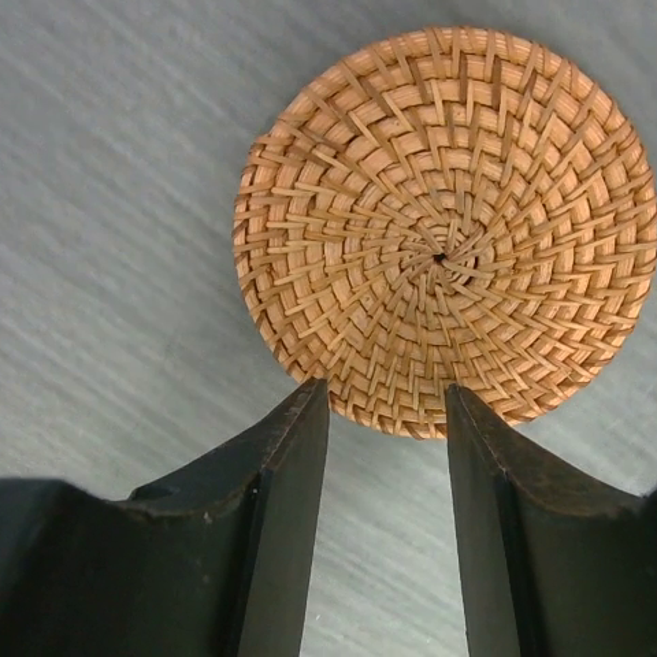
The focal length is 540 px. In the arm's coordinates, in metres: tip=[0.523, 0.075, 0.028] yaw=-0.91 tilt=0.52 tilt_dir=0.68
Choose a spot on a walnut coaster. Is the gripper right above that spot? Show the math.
Walnut coaster: pixel (445, 208)
Going straight down, the gripper lands at: (385, 391)
Error right in the picture ≈ 0.014 m
Error up in the picture ≈ 0.051 m
Picture right, in the arm's axes = (cos(yaw), sin(yaw)) = (cos(-0.91), sin(-0.91)) = (0.614, -0.790)
Picture up, in the arm's axes = (-sin(yaw), cos(yaw)) = (0.790, 0.614)
Move = error right × picture right + error up × picture up = 0.014 × (0.614, -0.790) + 0.051 × (0.790, 0.614) = (0.049, 0.020) m
New position = tip + move = (0.523, 0.075) + (0.049, 0.020) = (0.572, 0.095) m
Distance to move = √(0.049² + 0.020²) = 0.053 m
Lined up (within 0.02 m)? 0.053 ≥ 0.02, so no
